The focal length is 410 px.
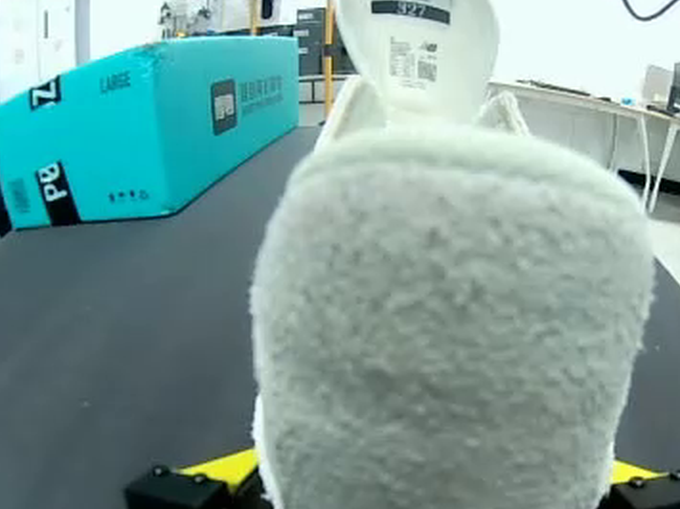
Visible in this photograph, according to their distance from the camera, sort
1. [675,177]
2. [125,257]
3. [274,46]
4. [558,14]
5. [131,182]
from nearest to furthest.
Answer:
[125,257] < [131,182] < [274,46] < [558,14] < [675,177]

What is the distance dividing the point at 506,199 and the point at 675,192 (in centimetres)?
381.1

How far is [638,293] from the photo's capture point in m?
0.041

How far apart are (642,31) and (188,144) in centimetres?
346.4

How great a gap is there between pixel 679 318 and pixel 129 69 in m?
0.446

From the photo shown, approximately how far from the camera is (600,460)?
46 millimetres

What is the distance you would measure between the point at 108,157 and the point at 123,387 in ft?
0.814

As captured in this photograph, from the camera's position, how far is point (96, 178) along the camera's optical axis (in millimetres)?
338

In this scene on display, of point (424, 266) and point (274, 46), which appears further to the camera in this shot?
point (274, 46)

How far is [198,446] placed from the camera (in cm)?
13.7

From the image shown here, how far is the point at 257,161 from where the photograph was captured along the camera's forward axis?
483mm

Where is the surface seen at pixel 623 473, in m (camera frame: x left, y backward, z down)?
(-0.061, -0.063, 0.048)

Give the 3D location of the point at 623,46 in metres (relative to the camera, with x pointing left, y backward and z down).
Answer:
(-2.059, -2.267, -1.743)

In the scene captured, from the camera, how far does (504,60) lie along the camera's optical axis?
258.9 centimetres

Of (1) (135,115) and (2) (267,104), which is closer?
(1) (135,115)

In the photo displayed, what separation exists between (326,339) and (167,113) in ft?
1.103

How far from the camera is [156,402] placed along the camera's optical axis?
15.8cm

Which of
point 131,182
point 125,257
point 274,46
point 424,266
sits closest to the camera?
point 424,266

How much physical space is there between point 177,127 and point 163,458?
0.954ft

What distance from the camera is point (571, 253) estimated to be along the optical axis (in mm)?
41

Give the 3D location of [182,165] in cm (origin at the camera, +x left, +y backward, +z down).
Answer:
(14.9, -35.3, -8.5)

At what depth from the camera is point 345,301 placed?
4.7 centimetres

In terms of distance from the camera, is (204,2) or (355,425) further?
(204,2)
